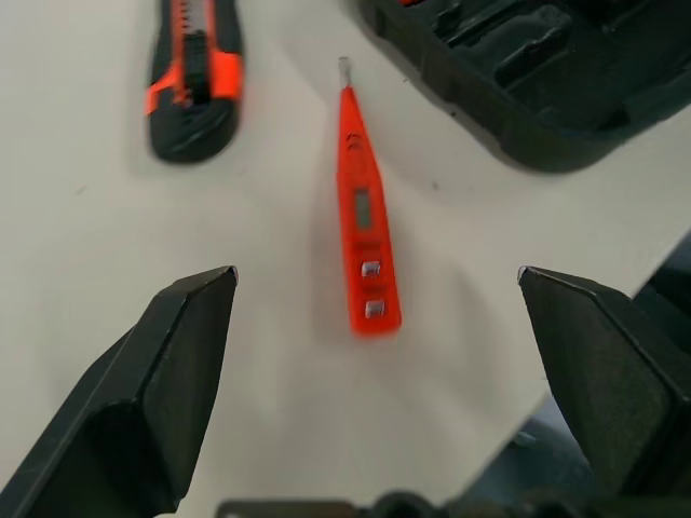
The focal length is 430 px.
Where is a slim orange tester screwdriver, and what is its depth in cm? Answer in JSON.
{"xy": [365, 240], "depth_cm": 14.8}
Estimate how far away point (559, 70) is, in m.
0.175
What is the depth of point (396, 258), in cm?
15.4
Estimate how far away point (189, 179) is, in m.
0.166
